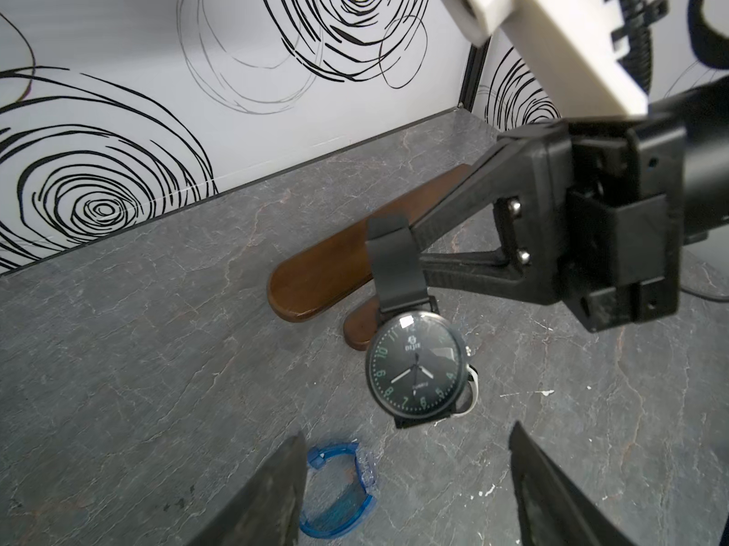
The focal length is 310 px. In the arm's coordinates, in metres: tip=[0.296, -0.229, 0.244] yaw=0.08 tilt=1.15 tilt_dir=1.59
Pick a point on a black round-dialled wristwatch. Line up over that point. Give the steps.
Black round-dialled wristwatch: at (414, 369)
Where the gripper would land: (375, 509)
Offset right in the picture ≈ 0.003 m
Offset up in the picture ≈ 0.025 m
Picture right, in the arm's axes = (cos(yaw), sin(yaw)) = (cos(0.08), sin(0.08)) = (0.997, 0.080)
Picture up, in the arm's axes = (-sin(yaw), cos(yaw)) = (-0.080, 0.997)
Move = offset right · picture right + offset up · picture up = 0.003 · (0.997, 0.080) + 0.025 · (-0.080, 0.997) = (0.001, 0.025) m
New position = tip + move = (0.296, -0.229) + (0.001, 0.025) = (0.297, -0.204) m
Length of the move = √(0.001² + 0.025²) = 0.025 m
Lined up before the move (within 0.02 m)? 0.025 ≥ 0.02, so no
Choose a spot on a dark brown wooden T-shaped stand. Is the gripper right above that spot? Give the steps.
Dark brown wooden T-shaped stand: at (321, 279)
Where the gripper would land: (375, 509)
Offset right in the picture ≈ -0.056 m
Offset up in the picture ≈ 0.127 m
Picture right, in the arm's axes = (cos(yaw), sin(yaw)) = (cos(0.08), sin(0.08)) = (0.997, 0.080)
Picture up, in the arm's axes = (-sin(yaw), cos(yaw)) = (-0.080, 0.997)
Move = offset right · picture right + offset up · picture up = -0.056 · (0.997, 0.080) + 0.127 · (-0.080, 0.997) = (-0.066, 0.122) m
New position = tip + move = (0.296, -0.229) + (-0.066, 0.122) = (0.230, -0.107) m
Length of the move = √((-0.066)² + 0.122²) = 0.139 m
Lined up (within 0.02 m)? 0.139 ≥ 0.02, so no
